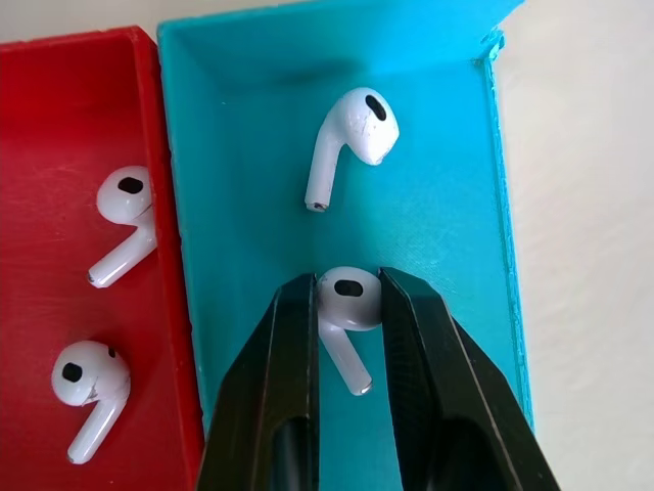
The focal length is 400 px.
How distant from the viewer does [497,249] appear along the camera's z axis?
0.111 meters

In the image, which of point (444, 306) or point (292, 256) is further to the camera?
point (292, 256)

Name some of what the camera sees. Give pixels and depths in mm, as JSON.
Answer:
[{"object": "red-and-blue tray", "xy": [429, 60], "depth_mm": 107}]

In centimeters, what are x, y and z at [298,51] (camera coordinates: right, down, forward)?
(-0.5, -4.4, 9.4)

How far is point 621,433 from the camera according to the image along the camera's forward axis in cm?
11.5

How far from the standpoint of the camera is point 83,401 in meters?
0.106

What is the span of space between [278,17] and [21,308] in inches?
4.45

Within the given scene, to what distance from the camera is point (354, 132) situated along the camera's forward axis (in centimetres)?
9.9

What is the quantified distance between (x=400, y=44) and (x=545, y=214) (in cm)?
6.2

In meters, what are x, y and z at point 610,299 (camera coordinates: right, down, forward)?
(0.082, 0.016, 0.114)

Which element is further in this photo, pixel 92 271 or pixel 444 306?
pixel 92 271

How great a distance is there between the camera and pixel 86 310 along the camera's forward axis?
118mm

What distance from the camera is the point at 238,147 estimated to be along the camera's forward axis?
4.25 inches

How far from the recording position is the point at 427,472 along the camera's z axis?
63 millimetres

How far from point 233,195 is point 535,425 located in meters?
0.107

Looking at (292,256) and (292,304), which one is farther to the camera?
(292,256)

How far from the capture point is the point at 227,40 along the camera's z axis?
0.087 m

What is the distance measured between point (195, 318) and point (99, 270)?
1.59 inches
